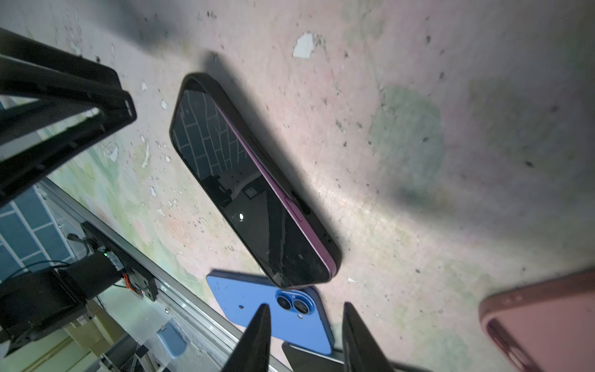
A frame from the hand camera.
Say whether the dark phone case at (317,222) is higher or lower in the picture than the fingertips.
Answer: higher
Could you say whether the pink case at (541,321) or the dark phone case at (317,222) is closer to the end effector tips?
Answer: dark phone case
